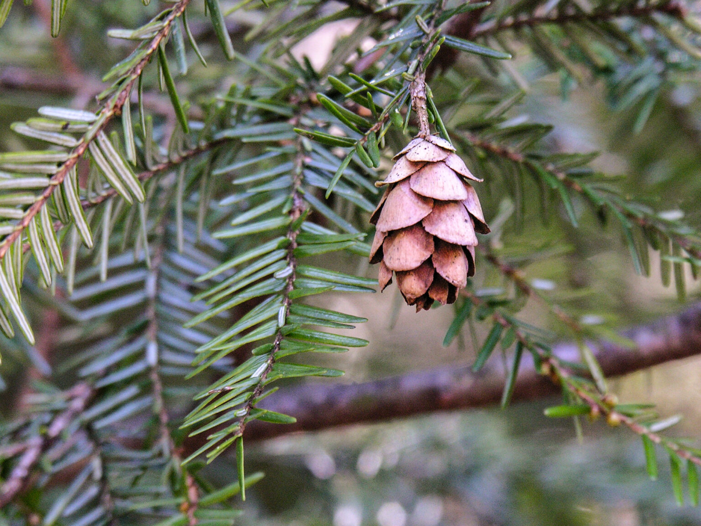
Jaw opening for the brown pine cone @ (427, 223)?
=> 1.5 centimetres
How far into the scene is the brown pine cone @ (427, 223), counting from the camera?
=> Around 9.4 centimetres.
